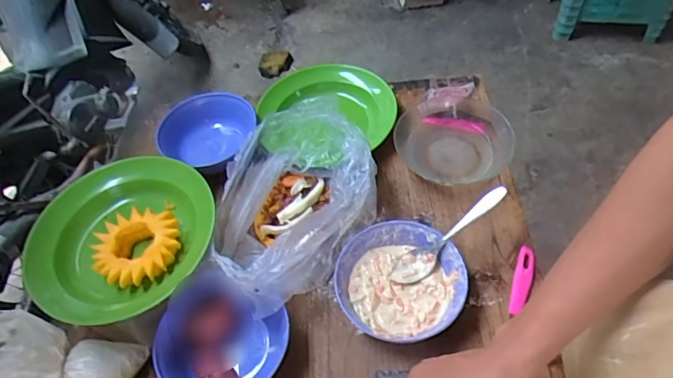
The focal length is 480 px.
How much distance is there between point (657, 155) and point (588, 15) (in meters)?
2.249

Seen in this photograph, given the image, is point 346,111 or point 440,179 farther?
point 346,111

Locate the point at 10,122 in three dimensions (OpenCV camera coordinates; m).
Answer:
(-1.142, -0.235, 1.695)

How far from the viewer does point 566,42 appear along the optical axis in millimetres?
2419

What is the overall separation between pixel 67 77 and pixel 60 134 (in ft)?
1.234

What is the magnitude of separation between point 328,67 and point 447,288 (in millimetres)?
442

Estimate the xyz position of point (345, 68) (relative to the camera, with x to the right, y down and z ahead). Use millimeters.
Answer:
(15, -209, 835)

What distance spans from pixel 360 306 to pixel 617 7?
2.289 meters

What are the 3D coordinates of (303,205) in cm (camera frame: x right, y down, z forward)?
(-4.5, 2.3, 65.8)

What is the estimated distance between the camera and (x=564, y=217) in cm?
168.1

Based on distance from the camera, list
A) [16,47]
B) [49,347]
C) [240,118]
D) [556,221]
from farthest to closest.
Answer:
1. [16,47]
2. [556,221]
3. [240,118]
4. [49,347]

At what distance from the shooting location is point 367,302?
57.4cm

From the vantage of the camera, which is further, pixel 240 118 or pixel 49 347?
pixel 240 118

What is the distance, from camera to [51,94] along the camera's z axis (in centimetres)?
192.4

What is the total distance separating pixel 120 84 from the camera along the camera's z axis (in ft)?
7.485

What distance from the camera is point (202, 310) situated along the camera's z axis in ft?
1.863

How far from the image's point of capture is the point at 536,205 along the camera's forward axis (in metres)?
1.723

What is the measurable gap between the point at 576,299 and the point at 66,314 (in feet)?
1.596

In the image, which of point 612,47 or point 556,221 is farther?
point 612,47

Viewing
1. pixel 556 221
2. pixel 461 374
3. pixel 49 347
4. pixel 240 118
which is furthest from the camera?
pixel 556 221

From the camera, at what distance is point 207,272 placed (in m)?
0.564

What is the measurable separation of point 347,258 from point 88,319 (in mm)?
288

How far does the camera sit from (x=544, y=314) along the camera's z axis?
399 millimetres
